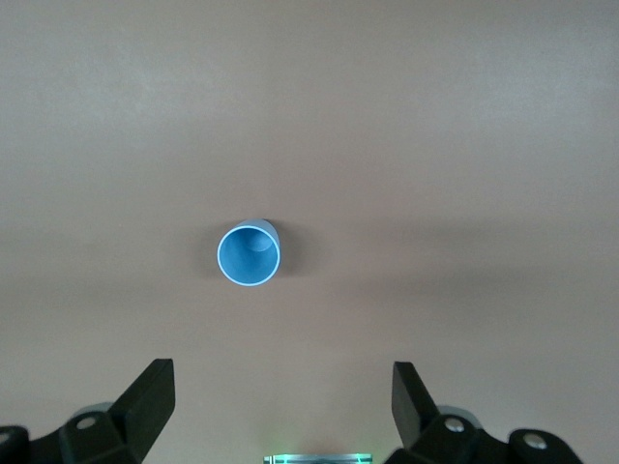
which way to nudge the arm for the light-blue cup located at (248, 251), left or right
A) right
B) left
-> B) left
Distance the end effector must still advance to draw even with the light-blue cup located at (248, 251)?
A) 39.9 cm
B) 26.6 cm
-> A) 39.9 cm
